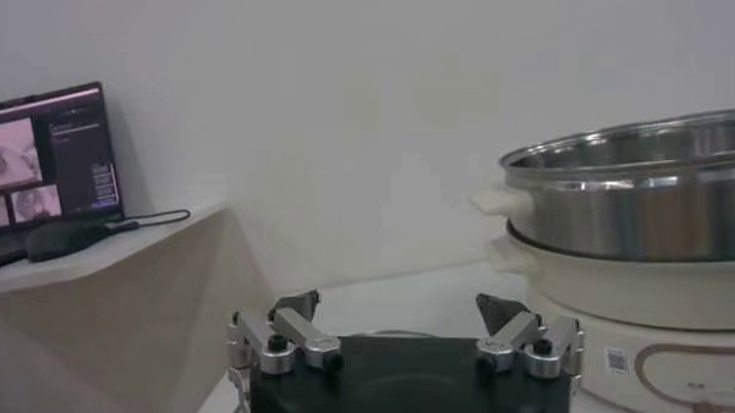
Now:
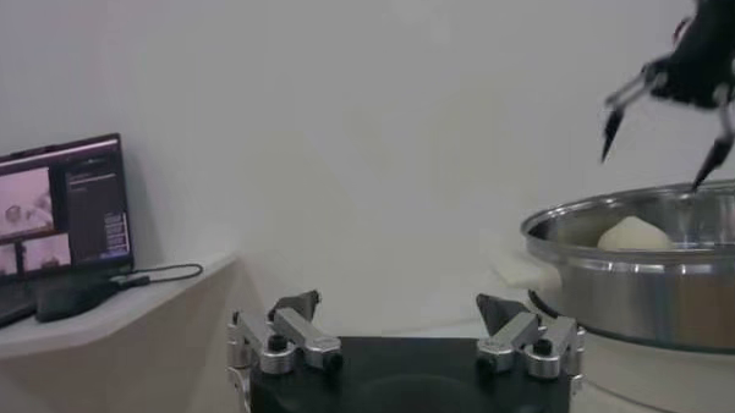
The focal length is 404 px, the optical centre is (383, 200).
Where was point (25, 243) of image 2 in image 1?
[14, 195]
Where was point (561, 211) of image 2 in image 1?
[542, 149]
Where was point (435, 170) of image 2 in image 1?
[423, 115]
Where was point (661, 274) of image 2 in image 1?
[630, 189]
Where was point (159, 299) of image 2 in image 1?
[149, 241]
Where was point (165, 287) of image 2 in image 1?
[155, 231]
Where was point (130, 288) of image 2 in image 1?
[119, 233]
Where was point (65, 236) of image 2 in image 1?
[53, 187]
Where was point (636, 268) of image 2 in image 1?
[607, 185]
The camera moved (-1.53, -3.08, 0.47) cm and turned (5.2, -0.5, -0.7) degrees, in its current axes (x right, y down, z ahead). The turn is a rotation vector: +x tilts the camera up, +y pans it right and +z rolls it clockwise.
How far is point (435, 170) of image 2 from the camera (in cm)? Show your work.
Match in image 1: (423, 115)
Lens distortion: small
Without the rotation = (423, 115) rotated by (-5.2, 0.5, 0.7) degrees = (427, 153)
Parallax in y = 153 - 170 = -17 px
Pixels from centre = 153 - 200 = -47 px
Depth = (focal length × move down - pixels from centre × move ahead) / parallax = (404 × (-3.08) - (-47) × 0.47) / (-17) = (-1244.32 - (-22.09)) / (-17) = -1222.23 / (-17) = 71.9 cm
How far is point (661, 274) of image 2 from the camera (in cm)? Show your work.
Match in image 1: (630, 189)
Lens distortion: small
Without the rotation = (630, 189) rotated by (-5.2, 0.5, 0.7) degrees = (635, 229)
Parallax in y = 229 - 274 = -45 px
Pixels from centre = 229 - 200 = 29 px
Depth = (focal length × move down - pixels from centre × move ahead) / parallax = (404 × (-3.08) - 29 × 0.47) / (-45) = (-1244.32 - 13.63) / (-45) = -1257.95 / (-45) = 28.0 cm
